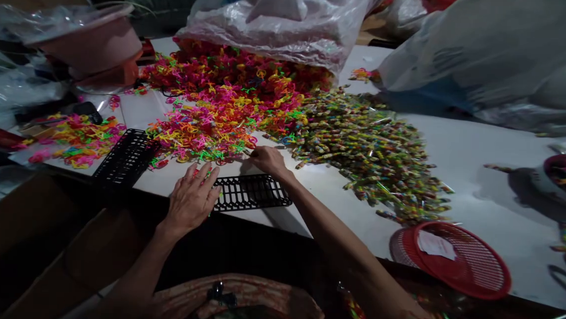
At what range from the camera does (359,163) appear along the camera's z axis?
0.487 meters

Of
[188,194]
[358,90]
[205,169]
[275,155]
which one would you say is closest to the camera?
[188,194]

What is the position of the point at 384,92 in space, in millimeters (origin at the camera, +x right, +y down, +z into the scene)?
(357, -335, 740)

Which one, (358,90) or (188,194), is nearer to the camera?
(188,194)

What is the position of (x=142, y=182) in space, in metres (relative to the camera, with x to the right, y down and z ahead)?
(-0.341, 0.080, 0.311)

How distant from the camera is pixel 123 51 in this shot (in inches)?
14.68

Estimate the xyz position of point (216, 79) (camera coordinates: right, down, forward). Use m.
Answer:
(-0.234, -0.390, 0.521)

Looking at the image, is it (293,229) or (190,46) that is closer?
(293,229)

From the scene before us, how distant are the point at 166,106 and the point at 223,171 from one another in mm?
395

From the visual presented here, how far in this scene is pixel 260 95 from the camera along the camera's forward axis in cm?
54.8

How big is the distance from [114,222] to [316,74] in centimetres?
92.6

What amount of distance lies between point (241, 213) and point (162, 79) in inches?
26.29

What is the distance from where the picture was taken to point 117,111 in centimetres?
38.7

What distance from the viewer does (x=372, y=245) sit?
417 mm

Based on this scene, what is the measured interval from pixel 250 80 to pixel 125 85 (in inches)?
18.74

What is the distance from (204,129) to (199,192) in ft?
0.864

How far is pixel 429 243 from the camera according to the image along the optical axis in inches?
17.61

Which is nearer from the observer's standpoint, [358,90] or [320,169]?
[320,169]

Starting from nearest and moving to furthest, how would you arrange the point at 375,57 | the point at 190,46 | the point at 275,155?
the point at 275,155 < the point at 190,46 < the point at 375,57

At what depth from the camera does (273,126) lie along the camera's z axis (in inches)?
19.58

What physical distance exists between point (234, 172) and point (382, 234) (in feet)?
1.188

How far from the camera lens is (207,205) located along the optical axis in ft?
0.791

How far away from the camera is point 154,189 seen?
1.029 ft
